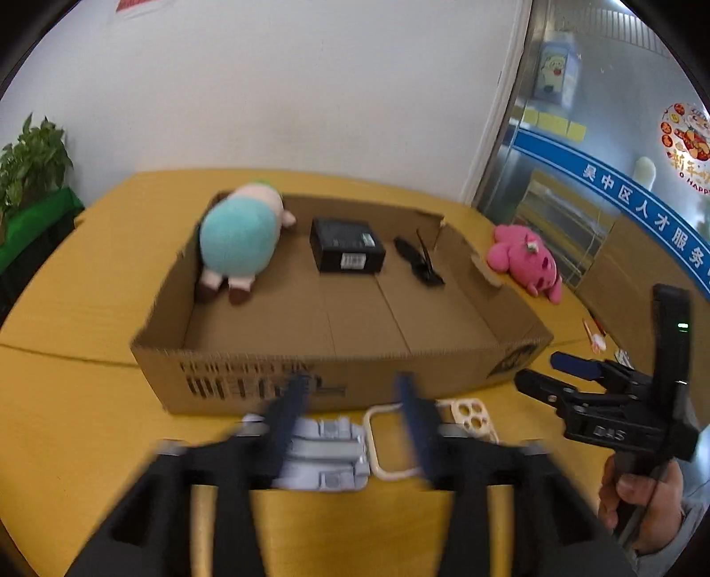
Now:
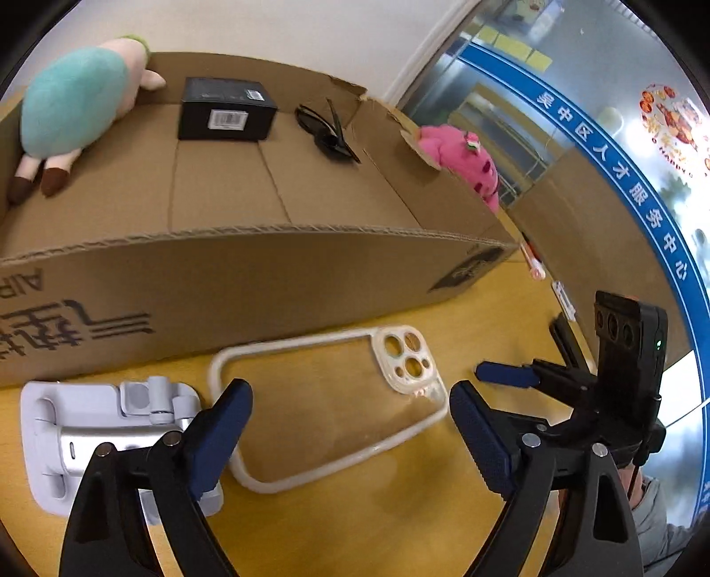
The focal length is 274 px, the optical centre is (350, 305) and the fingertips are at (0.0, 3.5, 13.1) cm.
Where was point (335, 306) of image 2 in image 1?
[431, 386]
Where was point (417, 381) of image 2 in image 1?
[478, 430]
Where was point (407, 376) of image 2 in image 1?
[471, 427]
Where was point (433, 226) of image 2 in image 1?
[498, 329]
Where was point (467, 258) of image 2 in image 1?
[508, 354]
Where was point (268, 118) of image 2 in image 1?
[380, 260]
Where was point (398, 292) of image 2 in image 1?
[467, 378]
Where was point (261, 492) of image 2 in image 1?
[385, 477]
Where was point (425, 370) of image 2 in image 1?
[483, 424]
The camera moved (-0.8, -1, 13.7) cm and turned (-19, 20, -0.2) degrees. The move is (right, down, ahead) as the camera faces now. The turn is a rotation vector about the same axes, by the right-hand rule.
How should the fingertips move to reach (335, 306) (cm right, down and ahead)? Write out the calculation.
Match in image 1: (431, 386)
Lens distortion: too large to triangulate
Estimated depth ≈ 14.5 cm
Right of the camera = (x − centre x) × depth / focal length = (335 − 350) × 14.5 / 274 = -0.8 cm
Down from the camera = (y − centre y) × depth / focal length = (306 − 305) × 14.5 / 274 = 0.1 cm
Offset = (right, down, depth) − fingertips = (-0.8, 0.1, 14.5) − (0.0, 3.5, 13.1) = (-0.8, -3.4, 1.4) cm
Between the fingers? no
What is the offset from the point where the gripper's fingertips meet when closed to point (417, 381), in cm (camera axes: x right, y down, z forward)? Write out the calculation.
Match in image 1: (478, 430)
Lens distortion: too large to triangulate
Estimated depth ≈ 17.3 cm
Right of the camera ≈ 4.4 cm
Down from the camera ≈ 5.0 cm
Offset = (right, down, depth) − fingertips = (4.4, 5.0, 17.3) − (0.0, 3.5, 13.1) = (4.4, 1.5, 4.2) cm
Between the fingers? no
